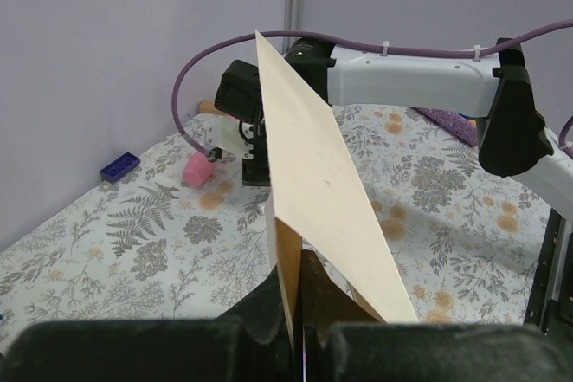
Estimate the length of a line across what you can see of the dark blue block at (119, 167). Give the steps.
True span ~ 6.7 cm
Edges: (103, 179), (135, 156)
Apparent span = sqrt((135 - 103)**2 + (179 - 156)**2) = 39 px
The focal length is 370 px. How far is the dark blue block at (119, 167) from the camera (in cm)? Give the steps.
Depth = focal length * true span / apparent span = 370 * 6.7 / 39 = 63.6 cm
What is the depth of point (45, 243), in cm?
56.0
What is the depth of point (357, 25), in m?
0.862
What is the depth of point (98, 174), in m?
0.640
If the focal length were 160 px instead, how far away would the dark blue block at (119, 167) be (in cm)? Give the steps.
Depth = focal length * true span / apparent span = 160 * 6.7 / 39 = 27.5 cm
